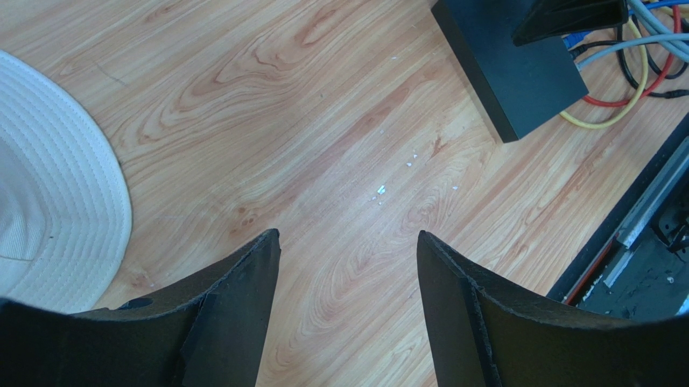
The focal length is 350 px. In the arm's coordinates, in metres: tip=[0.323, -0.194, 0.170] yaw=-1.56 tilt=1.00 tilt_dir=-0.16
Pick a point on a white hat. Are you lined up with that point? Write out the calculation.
White hat: at (65, 207)
Where the gripper would land if lowered straight down: (299, 236)
Error right in the image: about -0.159 m
Error up in the image: about 0.017 m
Image right, in the arm's axes = (cos(yaw), sin(yaw)) = (cos(-1.56), sin(-1.56)) = (0.011, -1.000)
Image up, in the arm's axes = (-sin(yaw), cos(yaw)) = (1.000, 0.011)
Move = error right * image right + error up * image up = -0.159 * (0.011, -1.000) + 0.017 * (1.000, 0.011) = (0.015, 0.159) m
New position = tip + move = (0.323, -0.194) + (0.015, 0.159) = (0.338, -0.035) m
Distance to move = sqrt(0.015^2 + 0.159^2) = 0.160 m
Lined up (within 0.02 m)? 0.160 >= 0.02, so no
